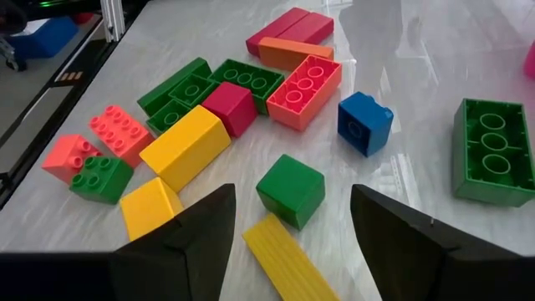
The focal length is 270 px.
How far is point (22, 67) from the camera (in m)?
1.98
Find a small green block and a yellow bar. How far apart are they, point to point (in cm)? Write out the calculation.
Small green block: at (291, 191), depth ~ 15.9 cm
Yellow bar: at (280, 250), depth ~ 15.7 cm
Difference in the image plane ~ 3.4 cm
Depth difference = 15.9 - 15.7 = 0.2 cm
Distance = sqrt(difference in the image plane**2 + depth difference**2) = sqrt(3.4**2 + 0.2**2) = 3.4 cm
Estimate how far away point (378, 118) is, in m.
0.17
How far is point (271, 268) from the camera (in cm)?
15.2
